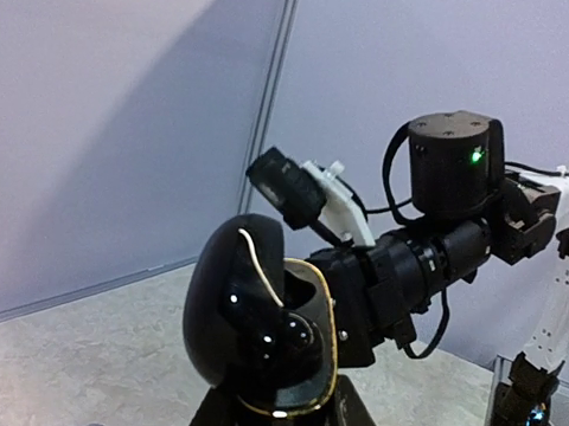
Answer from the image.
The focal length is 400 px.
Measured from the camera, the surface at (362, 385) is 640 mm away.
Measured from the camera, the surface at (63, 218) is 627 mm away.
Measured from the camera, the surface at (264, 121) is 1015 mm away.
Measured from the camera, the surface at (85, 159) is 630 mm away.
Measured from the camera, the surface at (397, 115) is 841 mm away.
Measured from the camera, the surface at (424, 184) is 258 mm away.
